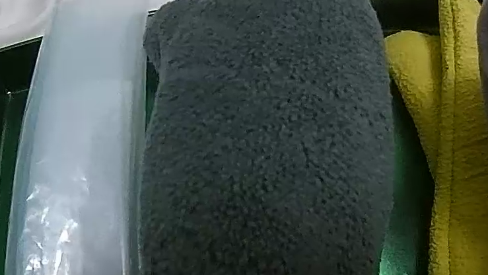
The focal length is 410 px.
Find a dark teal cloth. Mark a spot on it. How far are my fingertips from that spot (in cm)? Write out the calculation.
Where the fingertips would meet: pixel (236, 274), depth ~ 13.1 cm
Dark teal cloth: pixel (272, 142), depth ~ 7.5 cm
Forward = object depth - fingertip depth = 7.5 - 13.1 = -5.6 cm
Right of the fingertips ~ 0.7 cm
Down from the fingertips ~ -3.9 cm
Total distance = sqrt(forward**2 + right**2 + down**2) = sqrt((-5.6)**2 + 0.7**2 + (-3.9)**2) = 6.9 cm
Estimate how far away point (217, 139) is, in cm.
7.6
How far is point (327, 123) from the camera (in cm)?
7.7
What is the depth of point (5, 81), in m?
0.17
